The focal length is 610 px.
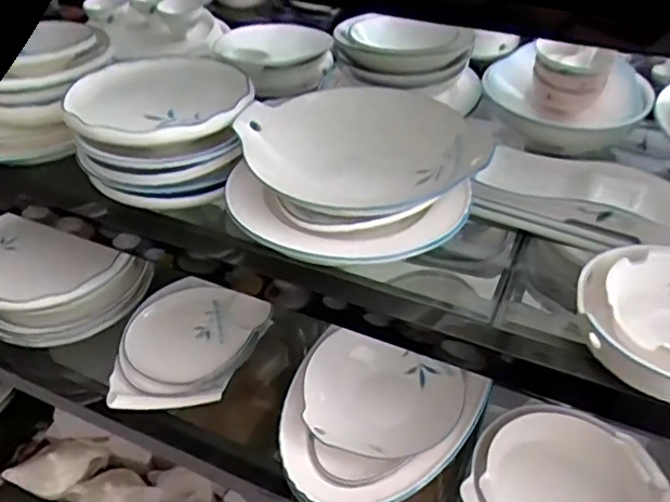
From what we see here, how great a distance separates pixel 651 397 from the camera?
60.0cm

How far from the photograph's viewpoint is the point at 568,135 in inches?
33.98

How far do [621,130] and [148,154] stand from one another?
690mm

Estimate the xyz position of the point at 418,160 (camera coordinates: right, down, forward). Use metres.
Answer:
(0.115, -0.124, 0.839)

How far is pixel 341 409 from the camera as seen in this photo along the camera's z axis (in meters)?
0.816

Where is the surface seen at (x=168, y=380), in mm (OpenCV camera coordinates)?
(-275, 213, 1007)

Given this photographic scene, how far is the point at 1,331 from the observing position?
1.065m

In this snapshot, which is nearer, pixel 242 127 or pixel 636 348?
pixel 636 348

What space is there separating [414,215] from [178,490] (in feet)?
2.951

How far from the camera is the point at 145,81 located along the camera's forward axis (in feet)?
2.601

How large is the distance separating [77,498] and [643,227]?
1.198m

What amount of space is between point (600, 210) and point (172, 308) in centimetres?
68.9

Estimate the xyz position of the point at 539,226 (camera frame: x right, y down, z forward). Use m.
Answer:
(0.263, -0.031, 0.786)

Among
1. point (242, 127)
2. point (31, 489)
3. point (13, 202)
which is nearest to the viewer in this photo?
point (242, 127)

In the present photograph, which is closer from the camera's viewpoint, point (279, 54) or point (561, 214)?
point (561, 214)

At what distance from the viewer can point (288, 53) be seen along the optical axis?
3.860 ft

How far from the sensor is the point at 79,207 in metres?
0.909

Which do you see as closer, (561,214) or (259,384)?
(561,214)

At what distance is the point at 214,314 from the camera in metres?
1.051

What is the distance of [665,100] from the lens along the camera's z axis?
1045mm

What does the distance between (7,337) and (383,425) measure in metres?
0.686

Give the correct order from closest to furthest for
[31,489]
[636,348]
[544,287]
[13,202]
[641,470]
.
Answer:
[636,348]
[641,470]
[13,202]
[544,287]
[31,489]

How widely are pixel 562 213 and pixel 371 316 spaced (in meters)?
0.279
